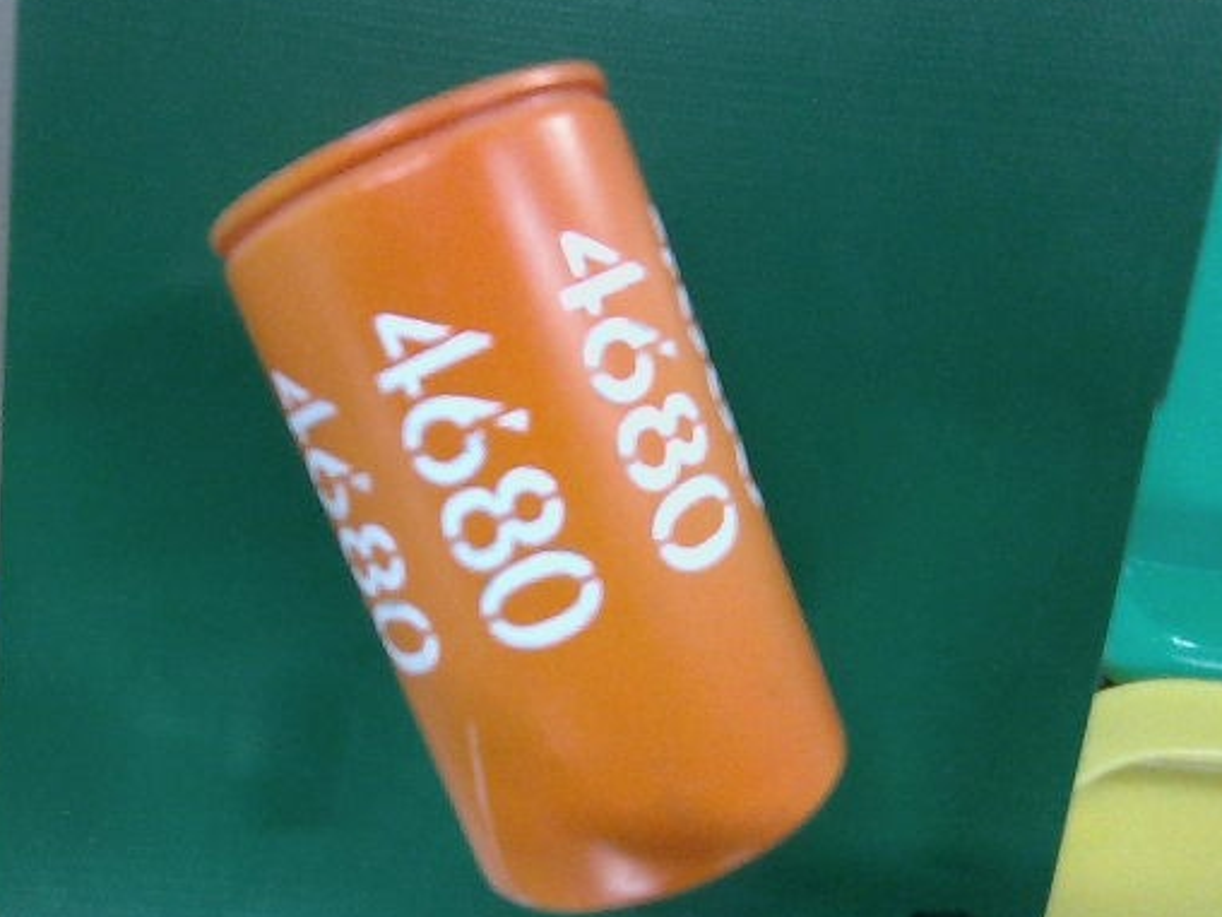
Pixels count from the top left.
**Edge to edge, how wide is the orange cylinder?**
It measures about 0.045 metres.

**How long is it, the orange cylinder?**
I make the orange cylinder about 0.086 metres.

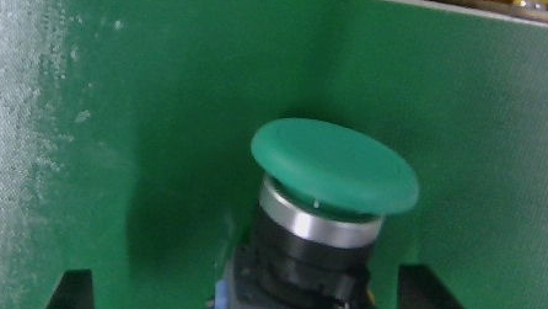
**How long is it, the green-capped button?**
I make the green-capped button about 0.039 metres.

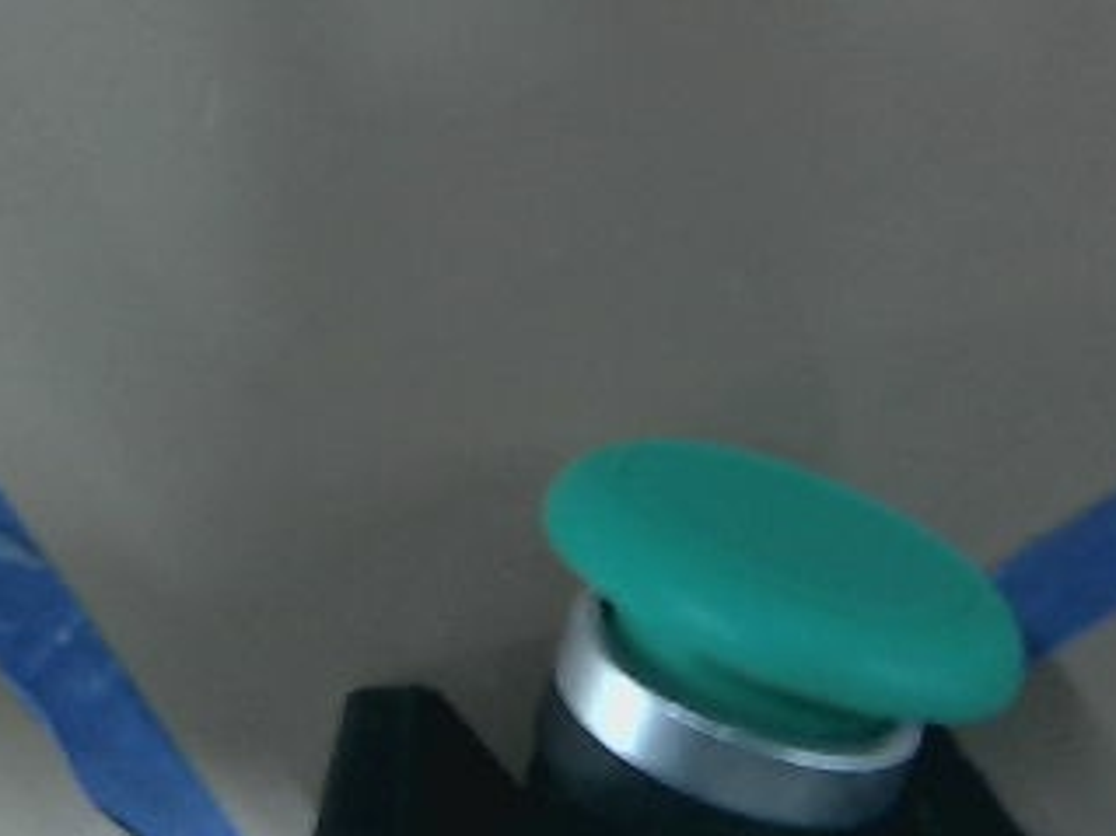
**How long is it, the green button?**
I make the green button about 0.039 metres.

